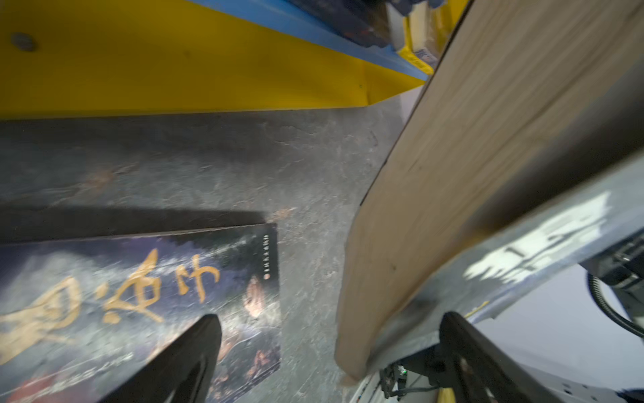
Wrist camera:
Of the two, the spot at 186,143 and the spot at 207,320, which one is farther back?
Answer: the spot at 186,143
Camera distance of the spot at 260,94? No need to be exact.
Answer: 26 cm
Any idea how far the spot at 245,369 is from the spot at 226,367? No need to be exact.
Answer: 2 cm
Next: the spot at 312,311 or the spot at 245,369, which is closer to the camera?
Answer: the spot at 245,369
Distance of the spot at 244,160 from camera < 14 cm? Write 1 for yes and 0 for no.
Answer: 0
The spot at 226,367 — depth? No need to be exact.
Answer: 20 cm
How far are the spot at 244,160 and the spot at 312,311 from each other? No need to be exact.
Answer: 21 cm
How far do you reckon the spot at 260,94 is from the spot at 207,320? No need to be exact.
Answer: 23 cm
